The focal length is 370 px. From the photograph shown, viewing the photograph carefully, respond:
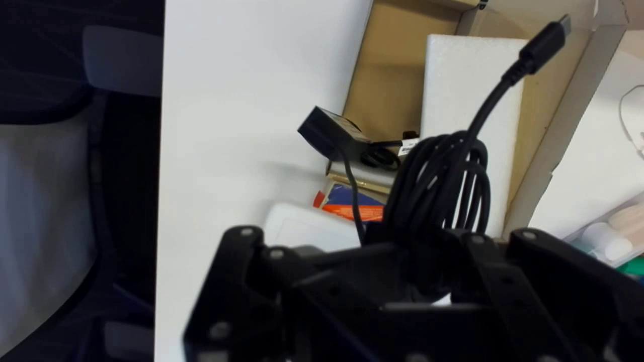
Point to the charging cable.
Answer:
[415, 196]

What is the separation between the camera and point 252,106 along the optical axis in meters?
0.542

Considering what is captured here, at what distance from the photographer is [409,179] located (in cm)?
17.2

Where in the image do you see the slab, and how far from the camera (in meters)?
(463, 76), 0.420 meters

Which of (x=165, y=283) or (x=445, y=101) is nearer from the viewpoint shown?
(x=445, y=101)

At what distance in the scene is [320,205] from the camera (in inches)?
21.94

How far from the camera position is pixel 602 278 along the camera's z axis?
0.106 m

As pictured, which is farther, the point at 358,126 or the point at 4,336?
the point at 4,336

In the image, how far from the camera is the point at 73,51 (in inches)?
48.01

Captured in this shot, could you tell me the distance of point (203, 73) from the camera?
0.528 metres

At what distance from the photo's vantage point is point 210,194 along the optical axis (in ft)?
1.944

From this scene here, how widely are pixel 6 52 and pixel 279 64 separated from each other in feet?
4.100

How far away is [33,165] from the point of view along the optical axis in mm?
699

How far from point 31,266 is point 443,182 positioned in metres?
0.895

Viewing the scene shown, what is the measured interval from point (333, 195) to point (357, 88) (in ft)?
0.522

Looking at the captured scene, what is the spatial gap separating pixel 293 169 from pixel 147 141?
1.538 feet

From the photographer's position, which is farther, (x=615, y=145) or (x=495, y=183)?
(x=615, y=145)

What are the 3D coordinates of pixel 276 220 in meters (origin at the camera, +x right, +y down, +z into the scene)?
(-0.073, 0.057, 0.556)

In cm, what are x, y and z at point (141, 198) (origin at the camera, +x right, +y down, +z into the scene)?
(-45.1, 3.8, 90.8)
